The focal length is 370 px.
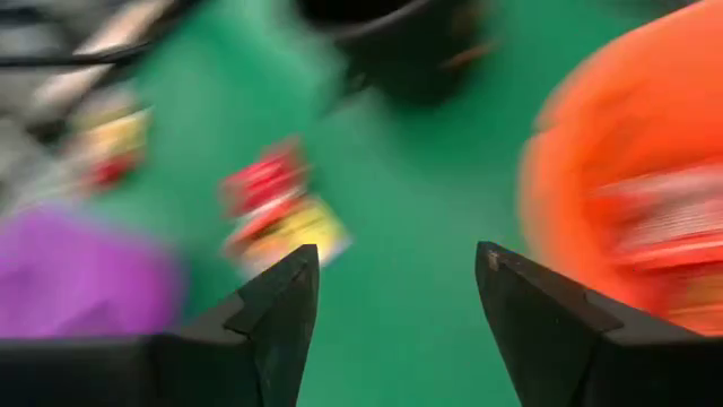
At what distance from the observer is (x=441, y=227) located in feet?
1.030

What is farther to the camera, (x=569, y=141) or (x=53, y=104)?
(x=53, y=104)

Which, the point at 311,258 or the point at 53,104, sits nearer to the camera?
the point at 311,258

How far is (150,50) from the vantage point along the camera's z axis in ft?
2.119

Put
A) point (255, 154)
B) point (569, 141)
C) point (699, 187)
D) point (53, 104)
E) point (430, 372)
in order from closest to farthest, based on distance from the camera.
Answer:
point (569, 141) → point (699, 187) → point (430, 372) → point (255, 154) → point (53, 104)

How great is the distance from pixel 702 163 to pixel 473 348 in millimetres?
195

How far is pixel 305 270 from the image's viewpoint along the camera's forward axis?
0.282 ft

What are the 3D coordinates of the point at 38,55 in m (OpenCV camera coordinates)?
(-0.503, -0.227, 0.569)

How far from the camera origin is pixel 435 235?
314 mm

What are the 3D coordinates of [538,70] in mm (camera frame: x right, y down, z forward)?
(158, -116, 325)

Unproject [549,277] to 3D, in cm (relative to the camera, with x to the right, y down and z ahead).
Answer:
(4.1, 1.7, 8.0)

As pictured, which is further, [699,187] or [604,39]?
[604,39]

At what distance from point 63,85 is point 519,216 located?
822 mm

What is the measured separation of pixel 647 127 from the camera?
0.212 meters

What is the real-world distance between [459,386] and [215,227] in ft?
1.033

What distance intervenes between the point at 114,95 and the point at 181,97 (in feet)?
0.591

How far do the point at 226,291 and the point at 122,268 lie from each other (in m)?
0.102

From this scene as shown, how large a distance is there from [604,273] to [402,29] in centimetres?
20.1

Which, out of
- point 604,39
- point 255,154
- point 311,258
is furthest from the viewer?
point 255,154

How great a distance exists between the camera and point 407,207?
335mm

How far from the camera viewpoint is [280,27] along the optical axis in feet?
1.697

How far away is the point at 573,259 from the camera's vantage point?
0.681 feet

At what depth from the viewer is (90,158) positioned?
60.5 cm
